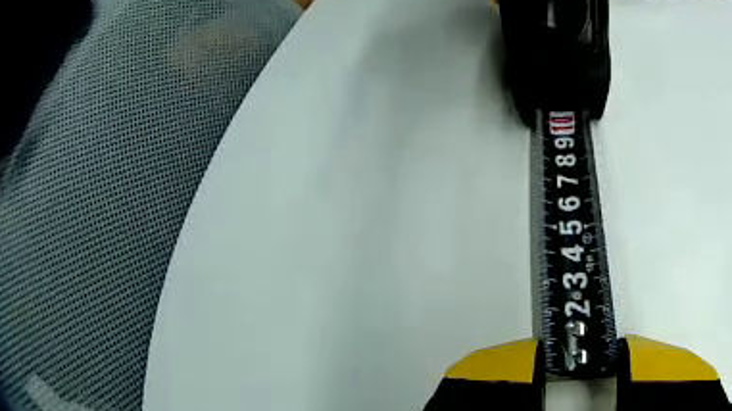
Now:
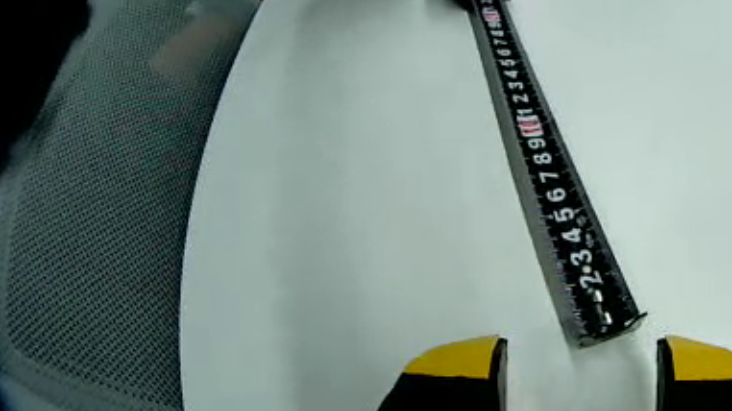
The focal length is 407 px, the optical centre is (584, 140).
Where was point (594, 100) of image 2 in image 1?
hidden
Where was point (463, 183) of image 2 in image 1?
out of view
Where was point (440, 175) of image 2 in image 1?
out of view
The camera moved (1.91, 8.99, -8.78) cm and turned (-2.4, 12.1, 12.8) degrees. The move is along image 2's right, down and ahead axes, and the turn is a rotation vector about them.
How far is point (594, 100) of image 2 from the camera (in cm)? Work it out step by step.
Same point in image 1: hidden, so can't triangulate
Estimated depth ≈ 21.6 cm
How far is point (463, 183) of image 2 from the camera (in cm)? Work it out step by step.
Same point in image 1: out of view, so can't triangulate
Estimated depth ≈ 18.5 cm
